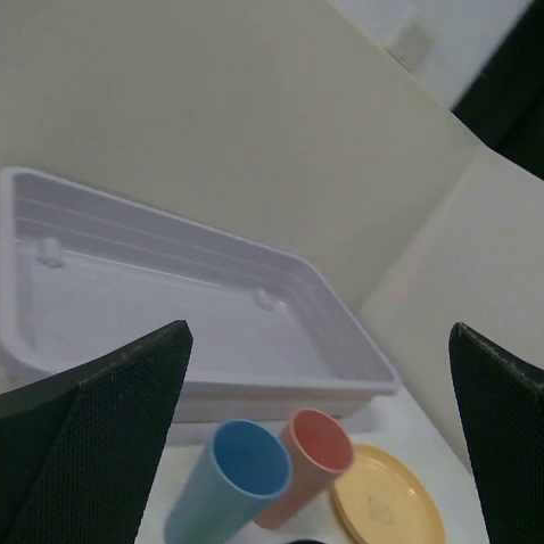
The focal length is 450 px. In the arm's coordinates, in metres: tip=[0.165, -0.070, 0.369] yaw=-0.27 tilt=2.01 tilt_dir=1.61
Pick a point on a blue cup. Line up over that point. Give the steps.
Blue cup: at (241, 472)
Going straight down, the gripper lands: below the picture
Gap right in the picture ≈ 0.082 m
Gap up in the picture ≈ 0.229 m
Picture right, in the arm's axes = (cos(yaw), sin(yaw)) = (cos(-0.27), sin(-0.27)) = (0.964, -0.267)
Picture up, in the arm's axes = (-sin(yaw), cos(yaw)) = (0.267, 0.964)
Move = gap right × picture right + gap up × picture up = 0.082 × (0.964, -0.267) + 0.229 × (0.267, 0.964) = (0.140, 0.199) m
Goal = tip + move = (0.165, -0.070) + (0.140, 0.199) = (0.305, 0.129) m
Length of the move = √(0.140² + 0.199²) = 0.243 m
Lined up to begin with (within 0.02 m)? 0.243 ≥ 0.02, so no
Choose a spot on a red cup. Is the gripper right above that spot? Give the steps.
Red cup: at (318, 444)
Going straight down, the gripper lands: below the picture
Gap right in the picture ≈ 0.160 m
Gap up in the picture ≈ 0.304 m
Picture right, in the arm's axes = (cos(yaw), sin(yaw)) = (cos(-0.27), sin(-0.27)) = (0.964, -0.267)
Picture up, in the arm's axes = (-sin(yaw), cos(yaw)) = (0.267, 0.964)
Move = gap right × picture right + gap up × picture up = 0.160 × (0.964, -0.267) + 0.304 × (0.267, 0.964) = (0.235, 0.250) m
Goal = tip + move = (0.165, -0.070) + (0.235, 0.250) = (0.400, 0.180) m
Length of the move = √(0.235² + 0.250²) = 0.343 m
Lined up (within 0.02 m)? 0.343 ≥ 0.02, so no
